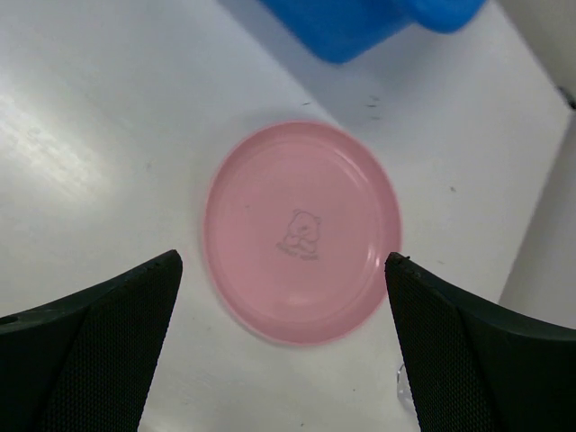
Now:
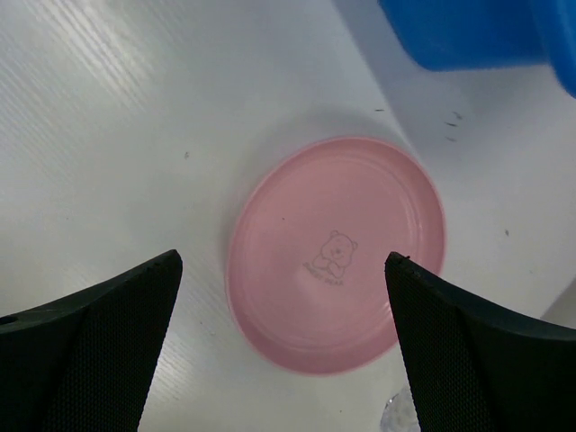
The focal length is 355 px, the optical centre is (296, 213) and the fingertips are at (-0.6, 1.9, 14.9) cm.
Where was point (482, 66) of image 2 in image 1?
[370, 43]
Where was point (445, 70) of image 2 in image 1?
[347, 59]
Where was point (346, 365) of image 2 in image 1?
[339, 332]
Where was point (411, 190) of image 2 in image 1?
[354, 163]
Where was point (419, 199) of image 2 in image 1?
[364, 170]
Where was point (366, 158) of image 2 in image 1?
[307, 142]
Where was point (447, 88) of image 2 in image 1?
[356, 76]
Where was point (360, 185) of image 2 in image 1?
[309, 166]
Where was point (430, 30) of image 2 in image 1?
[322, 26]
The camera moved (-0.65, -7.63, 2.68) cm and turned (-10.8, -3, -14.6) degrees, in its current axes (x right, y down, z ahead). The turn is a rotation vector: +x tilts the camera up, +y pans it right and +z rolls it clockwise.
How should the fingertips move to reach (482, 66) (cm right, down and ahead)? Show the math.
Same point in image 1: (370, 43)
Lens distortion: small
With the camera's turn undone = (370, 43) rotated by (10.8, 3, 14.6) degrees = (454, -20)
Disparity in y = -20 - 66 = -86 px
Pixels from centre = -20 - 213 = -233 px
Depth = (focal length * move down - pixels from centre * move ahead) / disparity = (355 * (-7.63) - (-233) * 2.68) / (-86) = (-2708.65 - (-624.44)) / (-86) = -2084.21 / (-86) = 24.2 cm
Right of the camera ~ 12.9 cm
Down from the camera ~ -10.2 cm
From the fingertips = (right, down, depth) - fingertips = (12.9, -10.2, 24.2) - (-0.6, 1.9, 14.9) = (13.5, -12.1, 9.3) cm
Would the fingertips close on that exact spot? no
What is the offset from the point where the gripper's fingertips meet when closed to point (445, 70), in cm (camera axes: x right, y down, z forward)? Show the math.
Same point in image 1: (347, 59)
Lens distortion: small
With the camera's turn undone = (347, 59) rotated by (10.8, 3, 14.6) degrees = (423, -7)
Disparity in y = -7 - 70 = -77 px
Pixels from centre = -7 - 213 = -220 px
Depth = (focal length * move down - pixels from centre * move ahead) / disparity = (355 * (-7.63) - (-220) * 2.68) / (-77) = (-2708.65 - (-589.6)) / (-77) = -2119.05 / (-77) = 27.5 cm
Right of the camera ~ 11.7 cm
Down from the camera ~ -11.2 cm
From the fingertips = (right, down, depth) - fingertips = (11.7, -11.2, 27.5) - (-0.6, 1.9, 14.9) = (12.3, -13.1, 12.6) cm
Would the fingertips close on that exact spot? no
